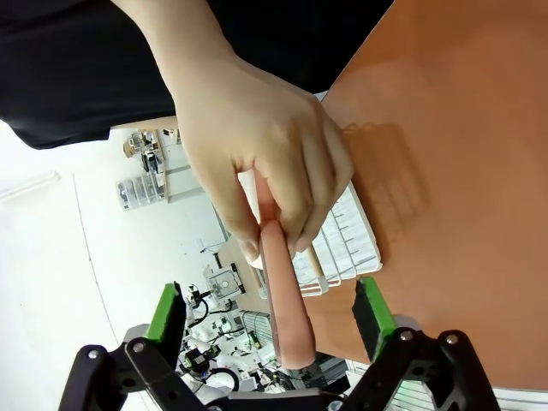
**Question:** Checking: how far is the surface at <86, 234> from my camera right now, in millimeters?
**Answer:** 4983 mm.

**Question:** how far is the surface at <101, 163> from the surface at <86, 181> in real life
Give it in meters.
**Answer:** Close to 0.448 m.

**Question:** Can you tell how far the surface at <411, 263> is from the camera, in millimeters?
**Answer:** 490 mm.

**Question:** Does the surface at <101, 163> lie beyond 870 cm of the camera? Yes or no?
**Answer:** No.

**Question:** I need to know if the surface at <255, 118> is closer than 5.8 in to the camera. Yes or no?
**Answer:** No.

